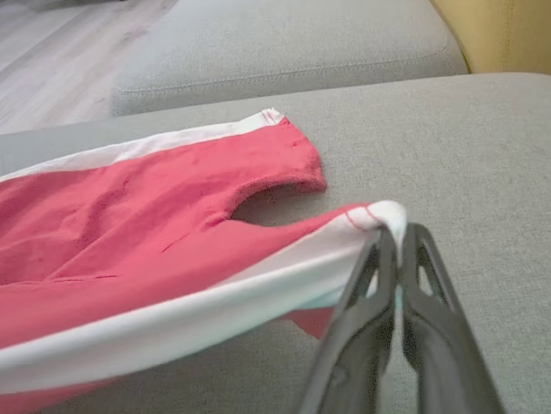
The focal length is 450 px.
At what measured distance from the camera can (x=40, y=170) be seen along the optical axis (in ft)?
1.33

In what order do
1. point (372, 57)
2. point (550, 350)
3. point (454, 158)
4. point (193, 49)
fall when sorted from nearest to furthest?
point (550, 350) → point (454, 158) → point (372, 57) → point (193, 49)

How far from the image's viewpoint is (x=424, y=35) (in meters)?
0.69

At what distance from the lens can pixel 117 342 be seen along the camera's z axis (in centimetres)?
19.1

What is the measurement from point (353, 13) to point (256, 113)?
394 mm

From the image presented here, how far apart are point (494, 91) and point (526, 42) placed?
0.20m

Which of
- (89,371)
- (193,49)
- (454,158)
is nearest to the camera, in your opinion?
(89,371)

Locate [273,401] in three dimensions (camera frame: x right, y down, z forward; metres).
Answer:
(0.000, 0.103, 0.246)

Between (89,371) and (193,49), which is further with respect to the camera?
(193,49)

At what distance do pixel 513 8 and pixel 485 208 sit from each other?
40.4 cm

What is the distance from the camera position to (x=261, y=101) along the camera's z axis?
51.1cm

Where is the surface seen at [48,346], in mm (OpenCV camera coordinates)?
(-84, 53, 196)

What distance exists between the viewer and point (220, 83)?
0.70 m

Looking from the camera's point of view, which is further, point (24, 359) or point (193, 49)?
point (193, 49)

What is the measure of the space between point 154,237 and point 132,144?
138 millimetres

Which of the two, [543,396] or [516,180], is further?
[516,180]

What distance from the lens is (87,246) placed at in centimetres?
32.1

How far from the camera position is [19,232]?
35.3 cm

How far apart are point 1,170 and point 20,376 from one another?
1.121 feet

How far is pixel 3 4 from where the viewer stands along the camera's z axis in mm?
3080

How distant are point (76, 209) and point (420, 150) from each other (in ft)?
0.88

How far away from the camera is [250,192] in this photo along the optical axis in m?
0.34

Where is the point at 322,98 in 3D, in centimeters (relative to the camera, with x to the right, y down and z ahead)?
(5.1, -11.8, 48.8)
